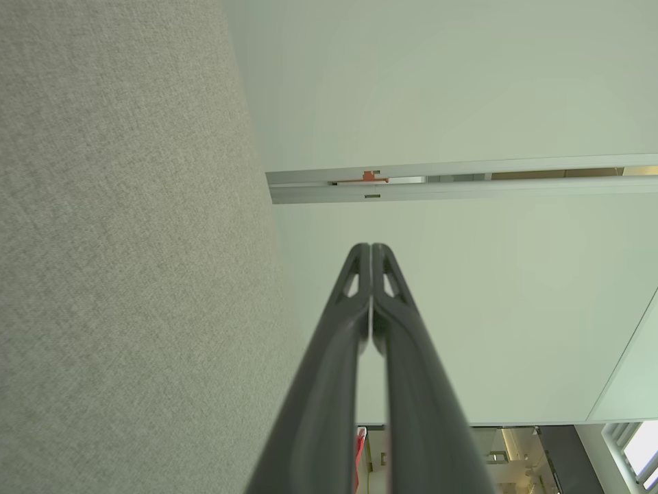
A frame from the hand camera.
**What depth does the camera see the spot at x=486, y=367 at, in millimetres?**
It's 1021 mm away.

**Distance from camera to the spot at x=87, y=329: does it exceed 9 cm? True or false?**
true

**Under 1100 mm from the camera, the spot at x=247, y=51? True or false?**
true

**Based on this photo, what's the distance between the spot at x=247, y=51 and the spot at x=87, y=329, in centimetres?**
It comes to 62.0 cm.

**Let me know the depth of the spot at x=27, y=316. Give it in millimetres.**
147 mm from the camera.

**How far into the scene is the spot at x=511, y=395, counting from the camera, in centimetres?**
Close to 108.5 cm.

